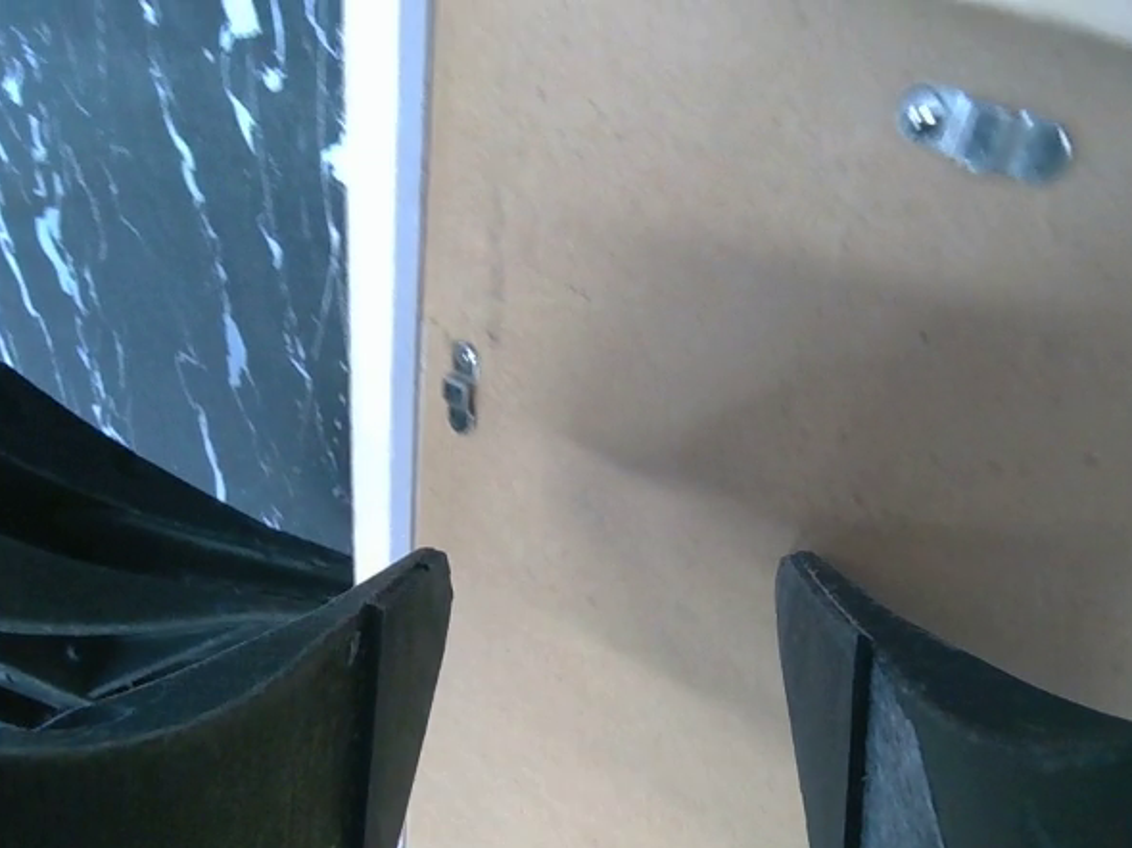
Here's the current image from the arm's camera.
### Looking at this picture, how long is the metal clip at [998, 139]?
2.3cm.

